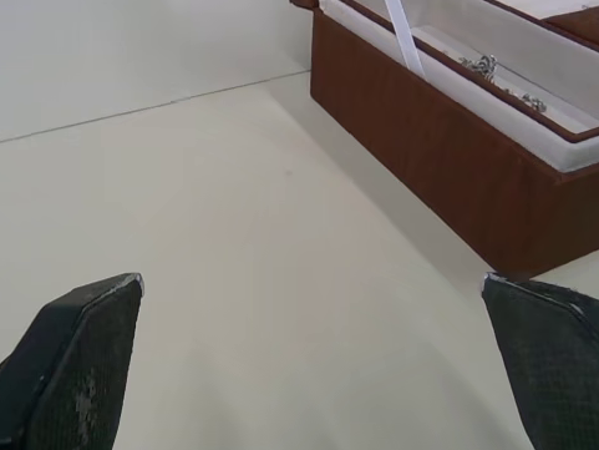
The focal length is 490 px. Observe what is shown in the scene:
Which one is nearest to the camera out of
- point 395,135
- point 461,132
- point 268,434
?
point 268,434

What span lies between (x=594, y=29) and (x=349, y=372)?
19.3 centimetres

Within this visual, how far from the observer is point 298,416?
0.481ft

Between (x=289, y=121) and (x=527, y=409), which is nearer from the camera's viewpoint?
(x=527, y=409)

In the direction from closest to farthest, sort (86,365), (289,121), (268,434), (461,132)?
(86,365) → (268,434) → (461,132) → (289,121)

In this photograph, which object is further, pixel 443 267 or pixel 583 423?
pixel 443 267

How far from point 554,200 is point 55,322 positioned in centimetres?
15.5

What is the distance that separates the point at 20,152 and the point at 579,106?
0.28 m

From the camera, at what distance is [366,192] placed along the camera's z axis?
23.5 centimetres

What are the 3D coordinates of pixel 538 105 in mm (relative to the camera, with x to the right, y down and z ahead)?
(103, -51, 217)

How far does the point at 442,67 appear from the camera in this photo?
0.659 feet

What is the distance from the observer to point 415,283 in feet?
0.63

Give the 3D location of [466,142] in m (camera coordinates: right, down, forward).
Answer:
(0.064, -0.031, 0.193)

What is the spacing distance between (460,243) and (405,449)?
0.321 ft

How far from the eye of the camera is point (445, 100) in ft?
0.65

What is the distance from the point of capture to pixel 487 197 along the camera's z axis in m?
0.19

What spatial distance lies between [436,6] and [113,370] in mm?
276

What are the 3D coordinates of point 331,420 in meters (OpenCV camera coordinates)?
(0.010, 0.059, 0.146)

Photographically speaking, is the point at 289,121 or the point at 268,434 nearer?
the point at 268,434

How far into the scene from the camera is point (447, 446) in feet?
0.45

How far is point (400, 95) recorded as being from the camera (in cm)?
22.3

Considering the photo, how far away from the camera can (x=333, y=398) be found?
15.2 centimetres

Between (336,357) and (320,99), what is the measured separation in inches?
6.82
